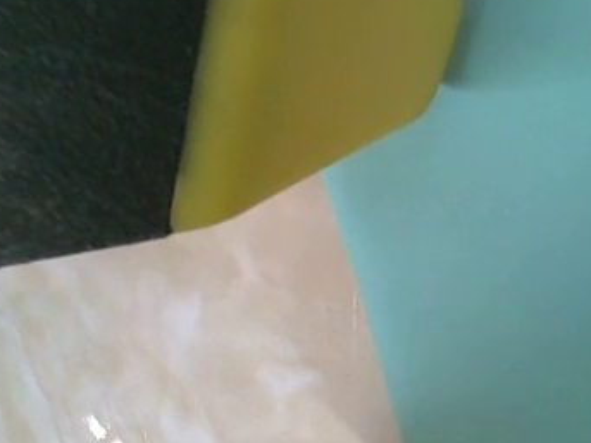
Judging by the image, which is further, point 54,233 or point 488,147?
point 488,147

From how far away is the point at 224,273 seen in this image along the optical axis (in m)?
0.123

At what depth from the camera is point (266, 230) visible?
0.373 ft

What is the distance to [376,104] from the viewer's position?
0.074 meters

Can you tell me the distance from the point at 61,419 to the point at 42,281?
0.036m

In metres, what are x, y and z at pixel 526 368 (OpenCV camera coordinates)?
(0.029, 0.018, 0.082)

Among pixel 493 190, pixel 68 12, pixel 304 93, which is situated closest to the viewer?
pixel 68 12

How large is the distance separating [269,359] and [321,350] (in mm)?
13

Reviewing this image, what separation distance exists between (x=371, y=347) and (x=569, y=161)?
4.0 centimetres

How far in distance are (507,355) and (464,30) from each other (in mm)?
41

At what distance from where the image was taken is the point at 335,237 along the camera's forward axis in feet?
0.338

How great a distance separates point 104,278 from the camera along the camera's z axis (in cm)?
15.3

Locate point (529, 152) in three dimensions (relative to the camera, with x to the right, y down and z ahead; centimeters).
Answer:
(2.8, -0.8, 7.9)

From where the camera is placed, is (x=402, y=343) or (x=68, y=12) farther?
(x=402, y=343)

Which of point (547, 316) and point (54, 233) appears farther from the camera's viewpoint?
point (547, 316)

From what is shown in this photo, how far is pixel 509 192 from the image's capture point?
3.20 inches

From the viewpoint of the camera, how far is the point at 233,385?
0.409 ft

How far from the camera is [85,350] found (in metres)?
0.164

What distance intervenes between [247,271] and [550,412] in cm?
5.7

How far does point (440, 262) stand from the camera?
0.292ft

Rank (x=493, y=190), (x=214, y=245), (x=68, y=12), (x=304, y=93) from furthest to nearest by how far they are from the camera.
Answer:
(x=214, y=245)
(x=493, y=190)
(x=304, y=93)
(x=68, y=12)

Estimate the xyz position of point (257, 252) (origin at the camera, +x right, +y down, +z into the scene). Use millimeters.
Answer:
(-6, 5, 116)
